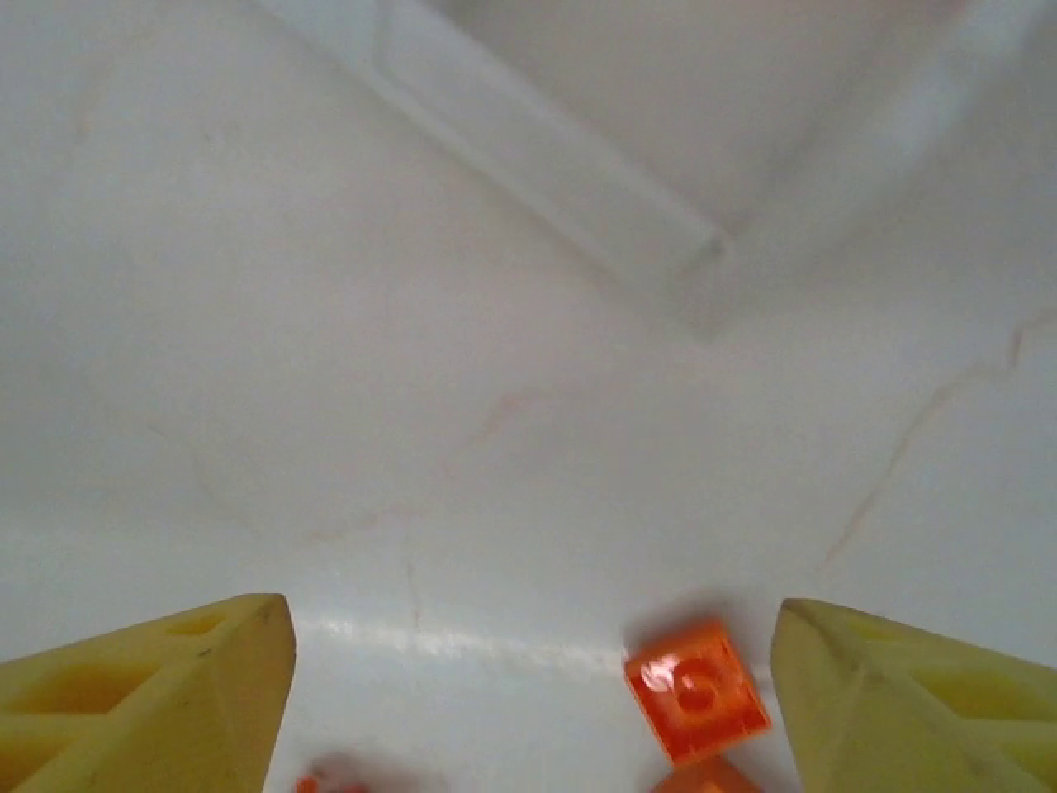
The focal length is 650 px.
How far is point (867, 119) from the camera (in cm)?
17.2
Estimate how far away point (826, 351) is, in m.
0.181
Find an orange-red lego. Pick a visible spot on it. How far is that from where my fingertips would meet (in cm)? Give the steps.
Where the fingertips would meet: pixel (534, 628), depth ~ 9.4 cm
Orange-red lego: pixel (691, 684), depth ~ 18.4 cm
Forward = object depth - fingertip depth = 18.4 - 9.4 = 9.0 cm
Right of the fingertips ~ 4.6 cm
Down from the fingertips ~ 4.9 cm
Total distance = sqrt(forward**2 + right**2 + down**2) = sqrt(9.0**2 + 4.6**2 + 4.9**2) = 11.2 cm
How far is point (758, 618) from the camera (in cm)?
19.2
